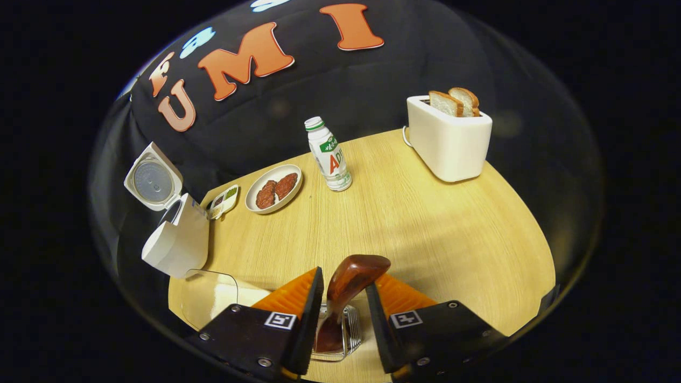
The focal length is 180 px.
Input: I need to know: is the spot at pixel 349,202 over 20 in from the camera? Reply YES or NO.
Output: NO
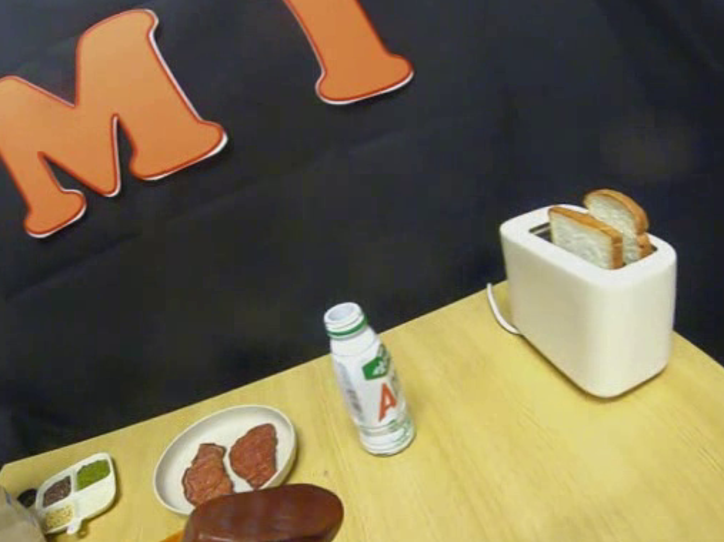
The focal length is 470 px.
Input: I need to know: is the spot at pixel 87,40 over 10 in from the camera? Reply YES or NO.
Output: YES
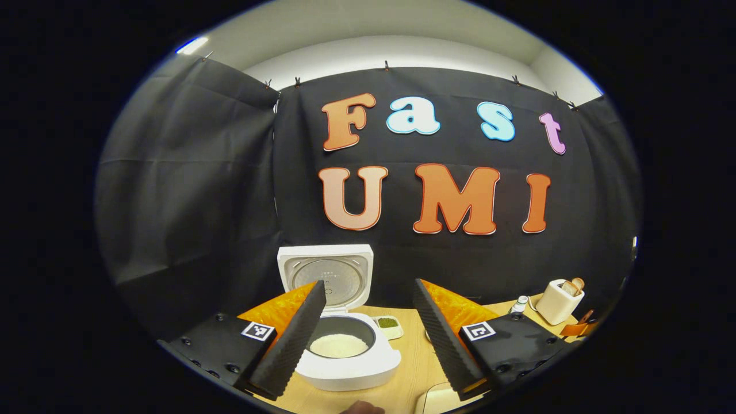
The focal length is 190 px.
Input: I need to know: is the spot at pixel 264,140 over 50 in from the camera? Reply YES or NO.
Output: NO
